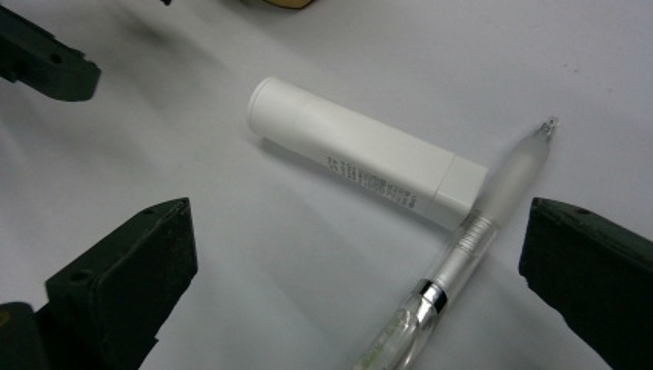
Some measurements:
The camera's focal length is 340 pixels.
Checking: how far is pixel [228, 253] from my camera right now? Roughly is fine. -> 12 centimeters, roughly.
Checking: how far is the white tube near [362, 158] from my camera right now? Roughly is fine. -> 11 centimeters, roughly.
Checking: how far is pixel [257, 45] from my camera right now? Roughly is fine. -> 17 centimeters, roughly.
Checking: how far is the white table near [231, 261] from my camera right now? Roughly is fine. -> 12 centimeters, roughly.
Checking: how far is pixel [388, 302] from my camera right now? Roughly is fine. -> 11 centimeters, roughly.
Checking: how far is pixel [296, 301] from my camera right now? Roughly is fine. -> 11 centimeters, roughly.
